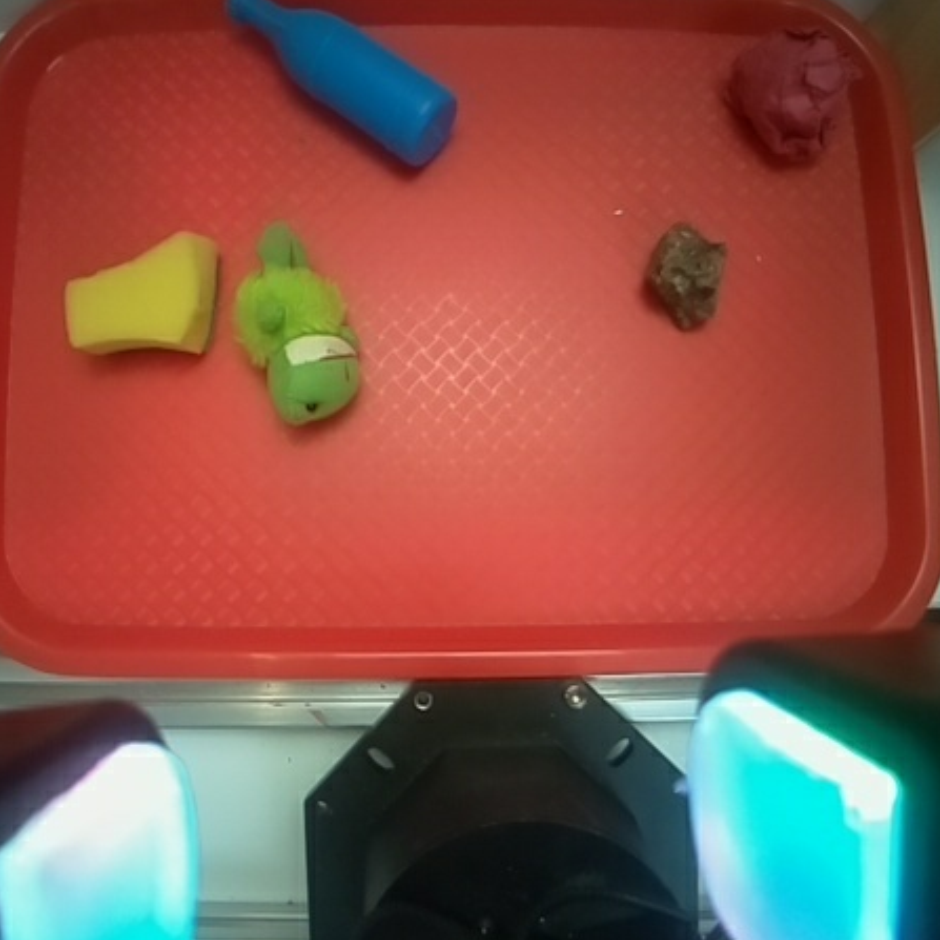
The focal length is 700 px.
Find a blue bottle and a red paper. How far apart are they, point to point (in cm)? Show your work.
Blue bottle: pixel (345, 76), depth ≈ 27.8 cm
Red paper: pixel (787, 89), depth ≈ 26.9 cm
Offset across the image ≈ 18.0 cm
Depth offset = 27.8 - 26.9 = 0.9 cm
Straight-line distance = √(offset across the image² + depth offset²) = √(18.0² + 0.9²) = 18.0 cm
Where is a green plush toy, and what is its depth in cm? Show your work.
Location: (299, 331)
Edges: (244, 351), (340, 299)
Size in the image = √((340 - 244)² + (351 - 299)²) = 109 px
Real size ≈ 4.3 cm
Depth = focal length × real size / size in the image = 700 × 4.3 / 109 = 27.6 cm
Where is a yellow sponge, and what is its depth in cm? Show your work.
Location: (141, 293)
Edges: (64, 293), (215, 293)
Size in the image = 215 - 64 = 151 px
Real size ≈ 6.3 cm
Depth = focal length × real size / size in the image = 700 × 6.3 / 151 = 29.2 cm
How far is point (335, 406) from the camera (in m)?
0.273
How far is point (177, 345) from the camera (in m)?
0.278
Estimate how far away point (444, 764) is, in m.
0.261
